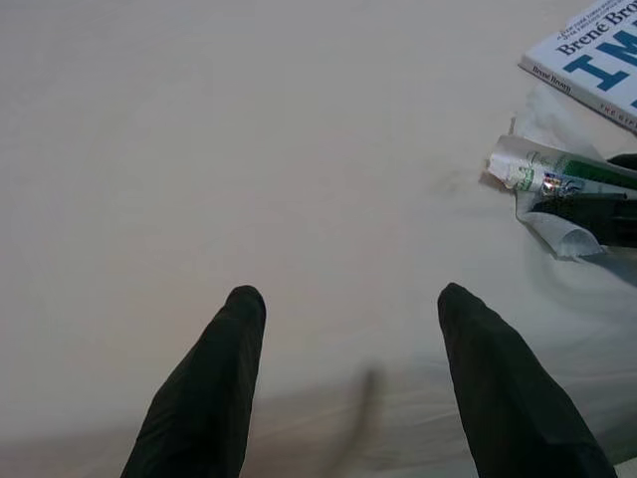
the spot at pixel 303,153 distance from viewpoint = 26.2 centimetres
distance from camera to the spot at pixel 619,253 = 21.5 centimetres
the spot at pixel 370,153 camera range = 25.8 centimetres
